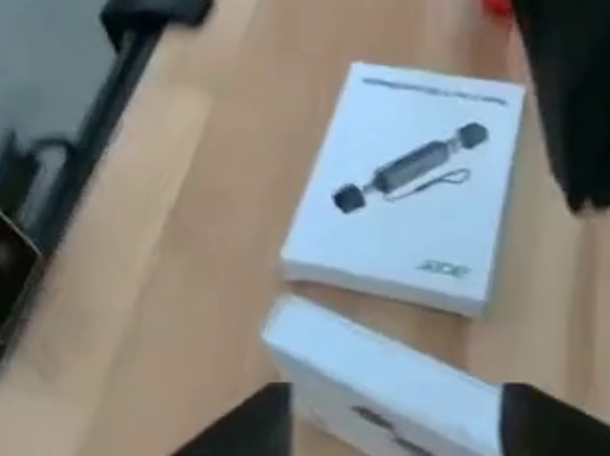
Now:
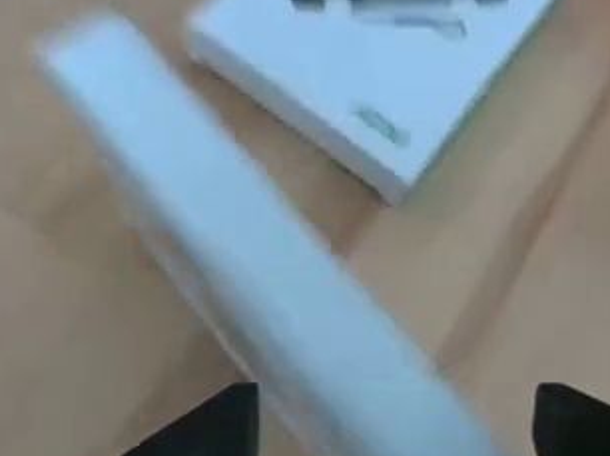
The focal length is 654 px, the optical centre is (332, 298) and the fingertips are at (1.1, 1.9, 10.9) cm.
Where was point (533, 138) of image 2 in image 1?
[555, 225]
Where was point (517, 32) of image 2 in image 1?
[507, 157]
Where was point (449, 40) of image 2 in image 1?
[460, 184]
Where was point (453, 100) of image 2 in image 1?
[485, 227]
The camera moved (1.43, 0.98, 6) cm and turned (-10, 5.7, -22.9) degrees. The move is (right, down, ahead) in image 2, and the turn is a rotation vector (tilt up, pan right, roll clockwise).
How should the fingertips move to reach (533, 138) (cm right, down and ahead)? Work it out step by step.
Same point in image 1: (555, 225)
Lens distortion: small
With the camera's turn undone = (555, 225) rotated by (10, -5.7, 22.9) degrees = (523, 194)
Disparity in y = 194 - 138 = 56 px
Pixels from centre = 194 - 298 = -104 px
Depth = (focal length × move down - pixels from centre × move ahead) / disparity = (654 × 0.98 - (-104) × 6) / 56 = (640.92 - (-624)) / 56 = 1264.92 / 56 = 22.6 cm
Right of the camera = (x - centre x) × depth / focal length = (533 - 332) × 22.6 / 654 = 6.9 cm
Down from the camera = (y - centre y) × depth / focal length = (138 - 298) × 22.6 / 654 = -5.5 cm
Offset = (right, down, depth) - fingertips = (6.9, -5.5, 22.6) - (1.1, 1.9, 10.9) = (5.8, -7.4, 11.7) cm
Is that point where the fingertips would close? no
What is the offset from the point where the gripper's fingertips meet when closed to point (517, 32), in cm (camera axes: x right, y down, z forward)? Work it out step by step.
Same point in image 1: (507, 157)
Lens distortion: small
With the camera's turn undone = (507, 157) rotated by (10, -5.7, 22.9) degrees = (511, 110)
Disparity in y = 110 - 32 = 78 px
Pixels from centre = 110 - 298 = -188 px
Depth = (focal length × move down - pixels from centre × move ahead) / disparity = (654 × 0.98 - (-188) × 6) / 78 = (640.92 - (-1128)) / 78 = 1768.92 / 78 = 22.7 cm
Right of the camera = (x - centre x) × depth / focal length = (517 - 332) × 22.7 / 654 = 6.4 cm
Down from the camera = (y - centre y) × depth / focal length = (32 - 298) × 22.7 / 654 = -9.2 cm
Offset = (right, down, depth) - fingertips = (6.4, -9.2, 22.7) - (1.1, 1.9, 10.9) = (5.3, -11.1, 11.8) cm
Is that point where the fingertips would close? no
